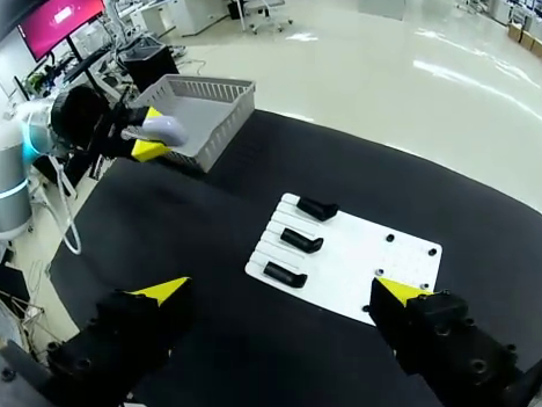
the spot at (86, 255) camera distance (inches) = 17.6
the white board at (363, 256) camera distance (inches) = 14.0
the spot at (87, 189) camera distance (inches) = 60.1
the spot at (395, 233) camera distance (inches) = 14.3
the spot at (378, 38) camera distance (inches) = 84.5
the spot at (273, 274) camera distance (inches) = 13.7
